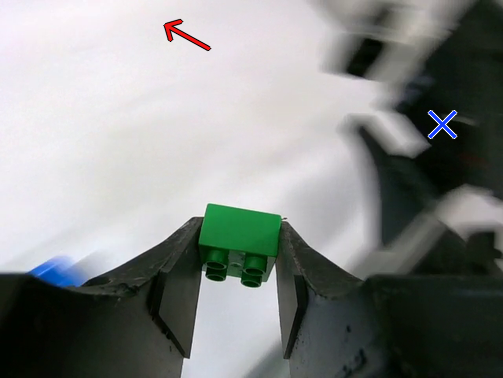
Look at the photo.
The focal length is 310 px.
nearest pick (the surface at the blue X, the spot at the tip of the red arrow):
The surface at the blue X.
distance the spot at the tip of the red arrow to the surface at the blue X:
541 millimetres.
